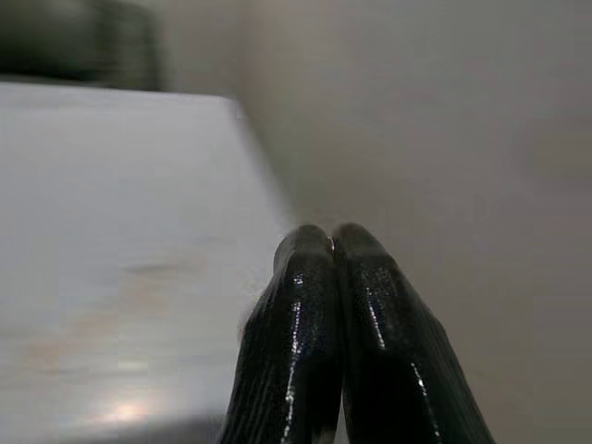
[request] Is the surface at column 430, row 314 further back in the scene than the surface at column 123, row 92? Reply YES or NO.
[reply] NO
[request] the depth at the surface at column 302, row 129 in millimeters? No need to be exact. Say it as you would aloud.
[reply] eight hundred four millimetres
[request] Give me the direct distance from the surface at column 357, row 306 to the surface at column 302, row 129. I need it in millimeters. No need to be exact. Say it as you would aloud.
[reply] seven hundred sixty-eight millimetres
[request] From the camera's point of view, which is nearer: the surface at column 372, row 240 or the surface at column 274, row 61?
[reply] the surface at column 372, row 240
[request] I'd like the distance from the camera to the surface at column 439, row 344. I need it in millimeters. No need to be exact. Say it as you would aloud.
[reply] sixty-two millimetres
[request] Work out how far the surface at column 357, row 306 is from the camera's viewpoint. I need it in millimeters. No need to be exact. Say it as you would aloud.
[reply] sixty-six millimetres
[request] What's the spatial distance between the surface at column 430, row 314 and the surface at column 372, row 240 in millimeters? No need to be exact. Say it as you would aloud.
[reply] twenty-two millimetres
